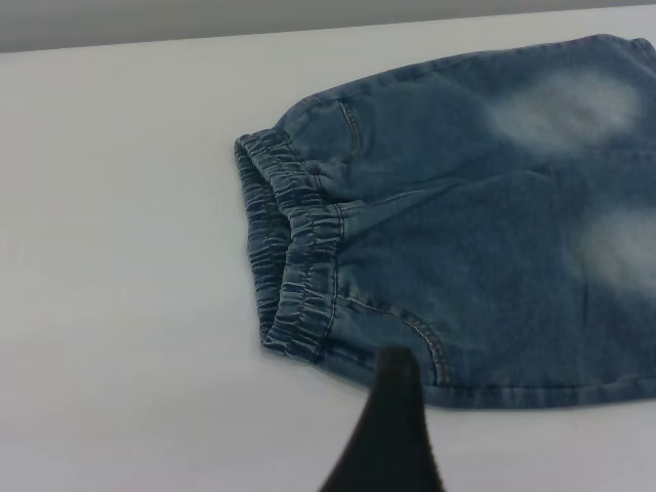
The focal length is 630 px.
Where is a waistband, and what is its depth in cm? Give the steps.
Pixel: (292, 257)
Endpoints: (248, 251), (339, 239)
Size in pixels = sqrt((339 - 248)^2 + (251 - 239)^2) = 92 px
Physical size: about 7.6 cm
Depth = focal length * physical size / size in pixels = 630 * 7.6 / 92 = 52.0 cm
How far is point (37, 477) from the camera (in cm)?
40.6
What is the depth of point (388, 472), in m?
0.083
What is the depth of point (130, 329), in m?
0.472
